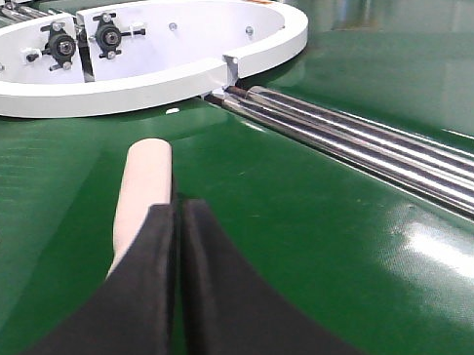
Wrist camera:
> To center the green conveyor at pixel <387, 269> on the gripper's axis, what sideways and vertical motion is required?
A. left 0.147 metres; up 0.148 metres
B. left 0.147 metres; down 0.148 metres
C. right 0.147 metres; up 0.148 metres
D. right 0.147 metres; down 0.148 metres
D. right 0.147 metres; down 0.148 metres
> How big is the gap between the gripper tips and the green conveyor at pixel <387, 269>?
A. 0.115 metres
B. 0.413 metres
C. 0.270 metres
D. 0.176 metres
C. 0.270 metres
